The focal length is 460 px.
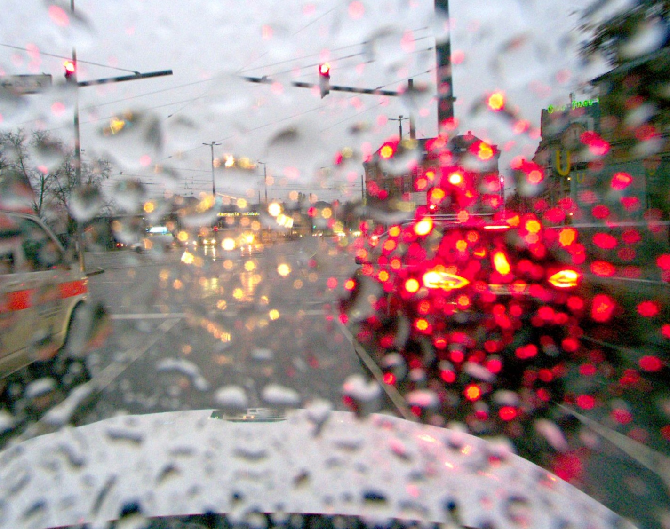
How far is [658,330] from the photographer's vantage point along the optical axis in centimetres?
728

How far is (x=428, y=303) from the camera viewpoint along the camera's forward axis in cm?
552

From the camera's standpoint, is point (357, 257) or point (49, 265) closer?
point (49, 265)

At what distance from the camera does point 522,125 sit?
1310 centimetres

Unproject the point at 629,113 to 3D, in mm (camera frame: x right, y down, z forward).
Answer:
(3225, -1706, 5865)

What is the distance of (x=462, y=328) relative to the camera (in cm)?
538

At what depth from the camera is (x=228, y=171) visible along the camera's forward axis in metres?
58.0

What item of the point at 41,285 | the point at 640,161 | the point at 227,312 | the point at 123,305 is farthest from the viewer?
the point at 640,161

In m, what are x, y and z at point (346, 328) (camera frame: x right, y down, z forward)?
(0.12, 1.04, 7.90)

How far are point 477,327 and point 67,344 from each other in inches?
190

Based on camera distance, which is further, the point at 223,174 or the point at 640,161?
the point at 223,174

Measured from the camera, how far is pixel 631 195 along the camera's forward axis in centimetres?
2509

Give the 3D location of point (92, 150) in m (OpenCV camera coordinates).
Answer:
(-6.97, -3.23, 11.86)

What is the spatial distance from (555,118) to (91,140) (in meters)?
12.4

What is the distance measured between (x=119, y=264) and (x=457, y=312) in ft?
80.1

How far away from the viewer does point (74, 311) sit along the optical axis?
16.4ft

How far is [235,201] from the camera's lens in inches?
2317

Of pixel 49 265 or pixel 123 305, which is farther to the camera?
pixel 123 305

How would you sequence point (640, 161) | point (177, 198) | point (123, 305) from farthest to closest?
point (177, 198) > point (640, 161) > point (123, 305)

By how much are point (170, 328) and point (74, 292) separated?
2.34 metres

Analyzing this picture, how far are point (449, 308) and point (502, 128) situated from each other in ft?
30.9

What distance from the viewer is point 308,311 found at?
9492 millimetres

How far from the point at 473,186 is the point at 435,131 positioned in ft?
6.07
